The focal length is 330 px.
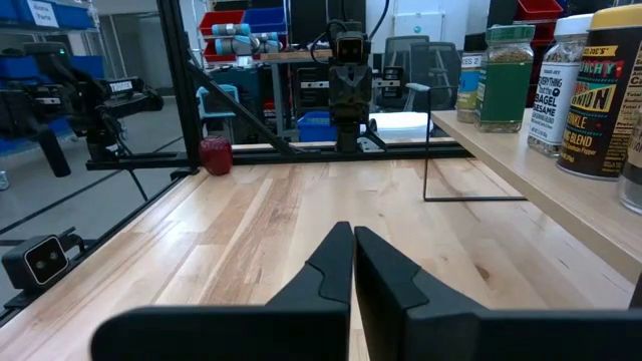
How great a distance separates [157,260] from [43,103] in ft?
1.696

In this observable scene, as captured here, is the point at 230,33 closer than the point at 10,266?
No

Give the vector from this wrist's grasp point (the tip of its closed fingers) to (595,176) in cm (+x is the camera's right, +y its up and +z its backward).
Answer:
(17.9, 2.3, -11.5)

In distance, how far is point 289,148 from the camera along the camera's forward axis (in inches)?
30.13

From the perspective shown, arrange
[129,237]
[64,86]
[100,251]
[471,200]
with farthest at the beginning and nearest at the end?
[64,86]
[471,200]
[129,237]
[100,251]

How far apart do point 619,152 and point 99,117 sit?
903 millimetres

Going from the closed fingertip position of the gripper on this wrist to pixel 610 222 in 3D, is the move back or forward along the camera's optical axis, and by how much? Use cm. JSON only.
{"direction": "forward", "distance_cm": 6.5}

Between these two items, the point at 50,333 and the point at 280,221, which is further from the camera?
the point at 280,221

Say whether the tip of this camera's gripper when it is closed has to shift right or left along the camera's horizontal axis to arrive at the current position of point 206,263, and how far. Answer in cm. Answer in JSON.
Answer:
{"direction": "left", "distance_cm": 15.9}

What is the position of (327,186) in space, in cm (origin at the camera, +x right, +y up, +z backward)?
(0.9, -0.6, -62.8)

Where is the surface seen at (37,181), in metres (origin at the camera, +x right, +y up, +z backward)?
(-2.712, 0.019, -3.060)

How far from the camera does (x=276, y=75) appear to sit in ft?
8.343

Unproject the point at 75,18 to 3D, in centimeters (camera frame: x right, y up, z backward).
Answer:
(-288.7, 192.0, -376.2)

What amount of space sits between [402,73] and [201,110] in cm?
232.8

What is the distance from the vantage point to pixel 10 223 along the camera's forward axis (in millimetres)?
2272

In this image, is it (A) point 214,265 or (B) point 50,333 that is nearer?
(B) point 50,333

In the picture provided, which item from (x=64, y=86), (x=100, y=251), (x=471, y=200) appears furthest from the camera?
(x=64, y=86)

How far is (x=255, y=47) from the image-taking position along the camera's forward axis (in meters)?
2.655

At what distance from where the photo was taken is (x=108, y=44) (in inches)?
187.71

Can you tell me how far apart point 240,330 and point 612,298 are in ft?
1.392

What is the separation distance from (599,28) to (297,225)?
39.2cm

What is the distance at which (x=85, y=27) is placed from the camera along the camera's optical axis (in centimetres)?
389.7

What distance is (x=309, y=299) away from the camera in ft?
0.196

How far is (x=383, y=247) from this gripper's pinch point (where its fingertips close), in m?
0.024

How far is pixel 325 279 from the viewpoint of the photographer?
0.068m

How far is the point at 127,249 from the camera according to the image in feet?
1.476

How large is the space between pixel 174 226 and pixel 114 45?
558.9 cm
